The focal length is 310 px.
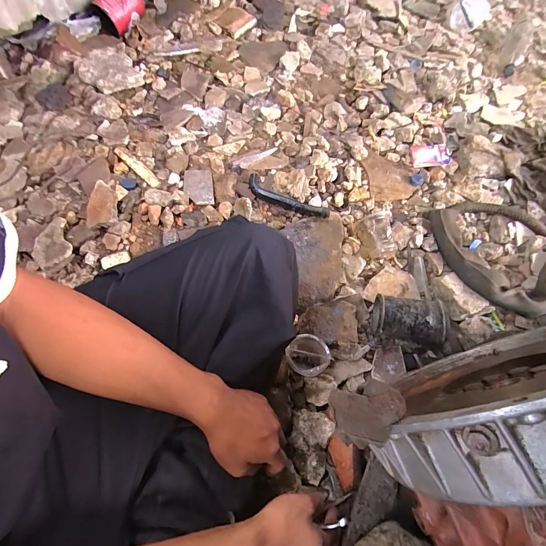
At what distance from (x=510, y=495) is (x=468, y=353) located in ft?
1.054

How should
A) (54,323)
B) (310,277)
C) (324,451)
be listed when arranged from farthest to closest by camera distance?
(310,277) > (324,451) > (54,323)

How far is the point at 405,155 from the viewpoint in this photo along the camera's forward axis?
0.825 m

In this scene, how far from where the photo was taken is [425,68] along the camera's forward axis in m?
0.936

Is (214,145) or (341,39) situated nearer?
(214,145)

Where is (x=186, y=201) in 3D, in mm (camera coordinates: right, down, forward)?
(-195, -163, 706)

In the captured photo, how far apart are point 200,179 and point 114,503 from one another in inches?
24.80

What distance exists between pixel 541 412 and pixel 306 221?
565 mm

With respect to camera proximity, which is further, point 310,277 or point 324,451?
point 310,277

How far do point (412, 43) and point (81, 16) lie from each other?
100.1cm

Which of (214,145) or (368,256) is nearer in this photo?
(368,256)

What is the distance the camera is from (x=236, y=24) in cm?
92.6

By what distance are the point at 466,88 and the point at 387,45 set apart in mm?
291

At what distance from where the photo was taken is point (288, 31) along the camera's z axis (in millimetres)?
1005

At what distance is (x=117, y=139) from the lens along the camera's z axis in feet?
2.504

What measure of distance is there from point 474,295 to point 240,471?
0.546m

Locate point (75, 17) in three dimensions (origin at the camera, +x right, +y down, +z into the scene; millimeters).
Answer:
(-571, -738, 895)

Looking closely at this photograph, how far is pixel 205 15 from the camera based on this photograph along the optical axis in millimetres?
967

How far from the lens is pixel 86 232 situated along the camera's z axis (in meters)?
0.672

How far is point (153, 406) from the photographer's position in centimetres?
33.8

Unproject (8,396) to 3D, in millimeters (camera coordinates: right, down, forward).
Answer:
(-229, 107, 270)

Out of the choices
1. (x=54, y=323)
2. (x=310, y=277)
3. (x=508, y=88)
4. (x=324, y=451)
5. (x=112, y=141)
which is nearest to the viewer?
(x=54, y=323)

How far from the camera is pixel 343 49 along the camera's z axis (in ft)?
3.226
